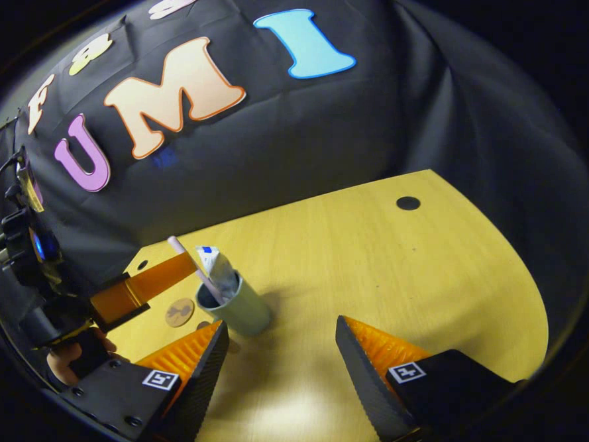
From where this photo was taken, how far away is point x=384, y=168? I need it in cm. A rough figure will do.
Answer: about 52 centimeters
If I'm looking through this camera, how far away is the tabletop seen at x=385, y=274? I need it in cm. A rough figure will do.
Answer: about 29 centimeters
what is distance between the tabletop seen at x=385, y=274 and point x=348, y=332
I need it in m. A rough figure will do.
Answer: about 0.20 meters
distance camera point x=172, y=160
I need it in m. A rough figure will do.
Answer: about 0.50 meters
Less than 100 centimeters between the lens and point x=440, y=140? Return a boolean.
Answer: true
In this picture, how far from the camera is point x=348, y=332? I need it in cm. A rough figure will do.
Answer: about 11 centimeters
